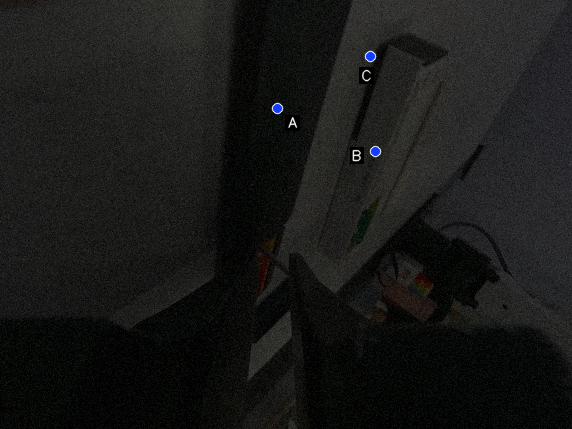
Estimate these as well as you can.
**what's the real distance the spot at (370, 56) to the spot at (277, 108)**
7.6 centimetres

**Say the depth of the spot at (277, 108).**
10.7 centimetres

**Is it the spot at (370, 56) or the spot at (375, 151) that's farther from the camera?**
the spot at (375, 151)

